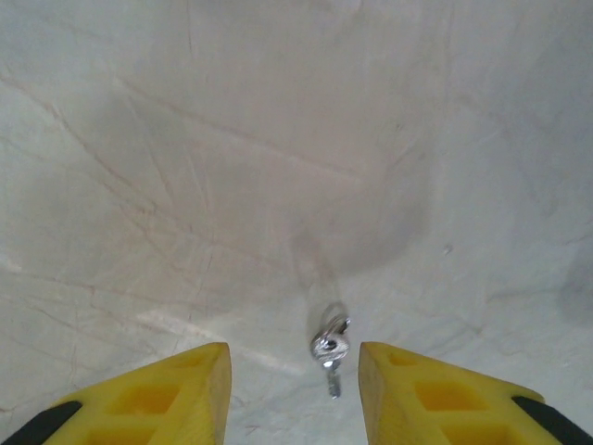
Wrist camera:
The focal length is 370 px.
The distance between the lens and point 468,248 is 167 millimetres.
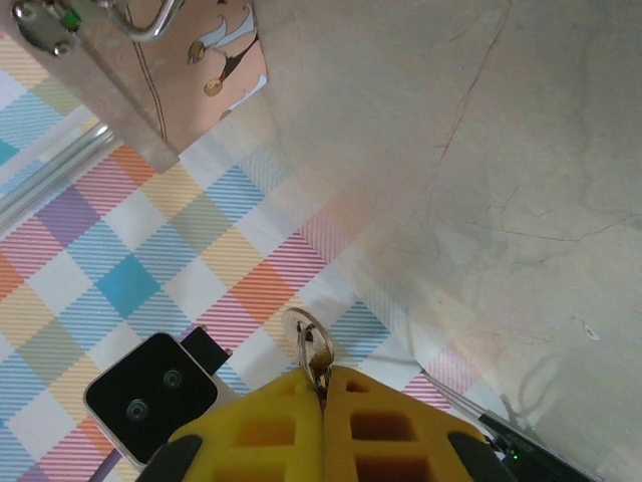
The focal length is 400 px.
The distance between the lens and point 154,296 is 726 millimetres.
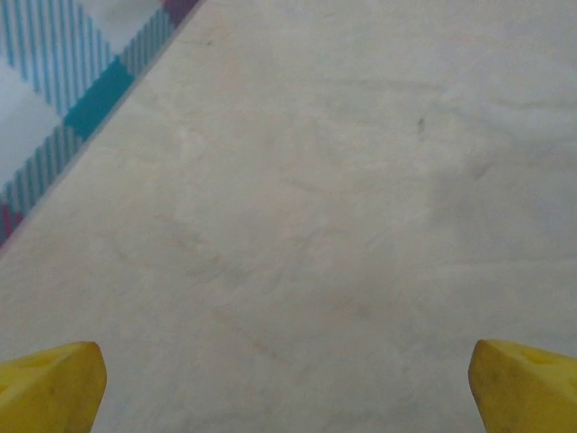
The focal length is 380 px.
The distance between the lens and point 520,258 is 153 millimetres.
